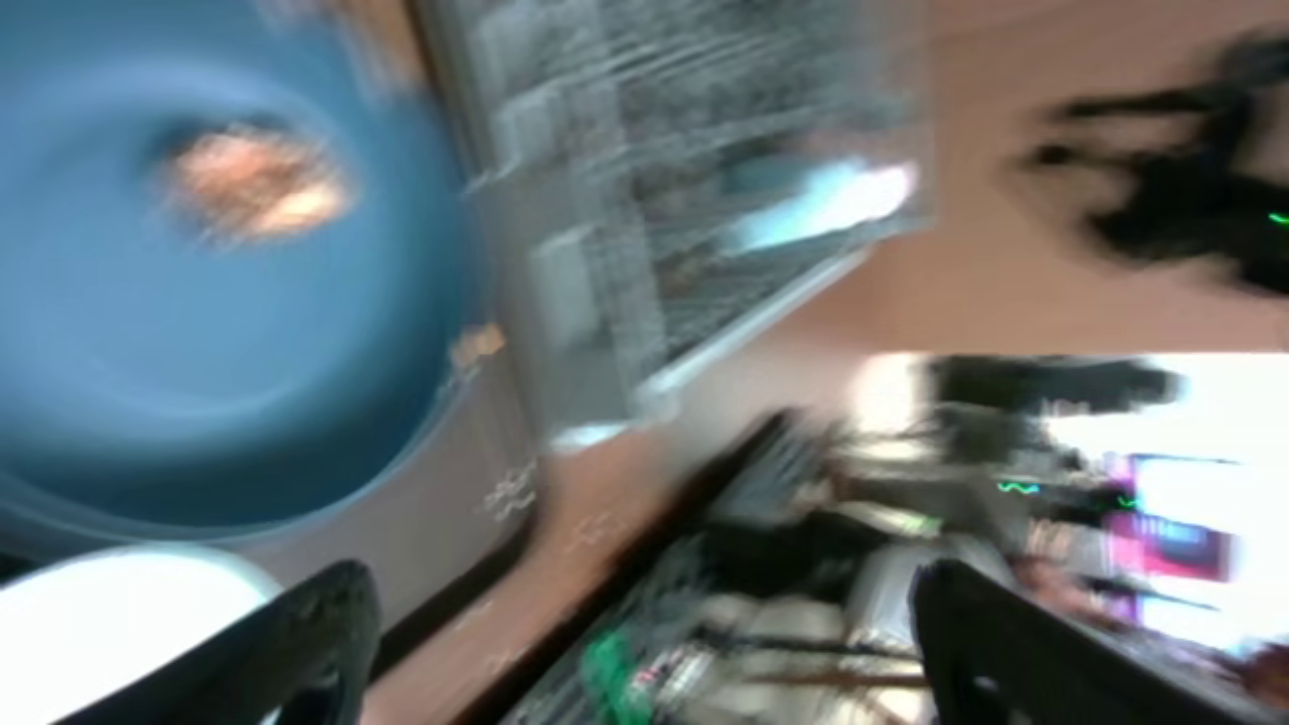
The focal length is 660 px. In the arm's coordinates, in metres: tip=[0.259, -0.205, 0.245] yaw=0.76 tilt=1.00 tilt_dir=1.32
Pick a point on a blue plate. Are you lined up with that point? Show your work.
Blue plate: at (226, 373)
Going straight down, the gripper lands at: (127, 454)
Gap right in the picture ≈ 0.035 m
Gap up in the picture ≈ 0.031 m
Picture right, in the arm's axes = (cos(yaw), sin(yaw)) = (cos(0.76), sin(0.76)) = (0.725, 0.689)
Picture up, in the arm's axes = (-sin(yaw), cos(yaw)) = (-0.689, 0.725)
Move = gap right · picture right + gap up · picture up = 0.035 · (0.725, 0.689) + 0.031 · (-0.689, 0.725) = (0.004, 0.047) m
New position = tip + move = (0.259, -0.205) + (0.004, 0.047) = (0.263, -0.158) m
Distance to move = √(0.004² + 0.047²) = 0.047 m
Lined up (within 0.02 m)? 0.047 ≥ 0.02, so no
